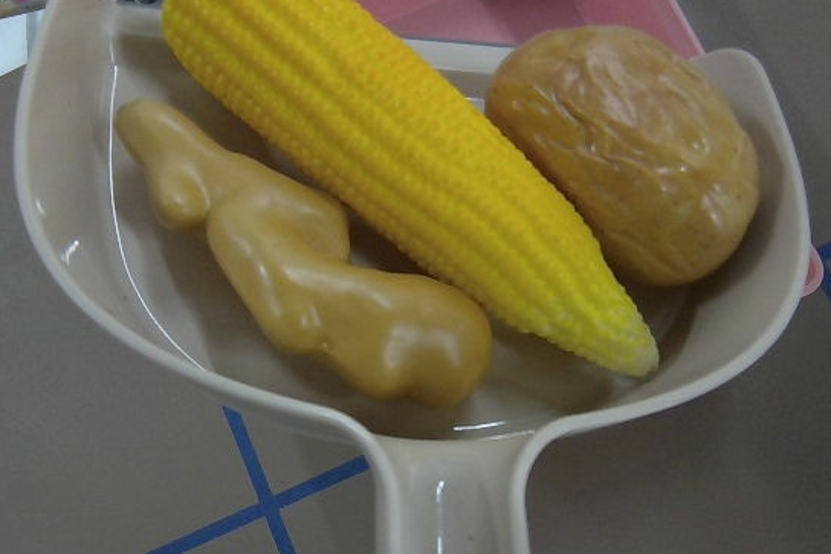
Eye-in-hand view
the brownish potato @ (622, 150) longest visible dimension: 8 centimeters
the brownish potato @ (622, 150) width, estimated: 5 centimeters
the brownish potato @ (622, 150) z-depth: 18 centimeters
measured depth of the yellow corn cob @ (400, 167): 18 centimeters
front-most of the tan ginger root @ (310, 287), the beige dustpan @ (454, 547): the beige dustpan
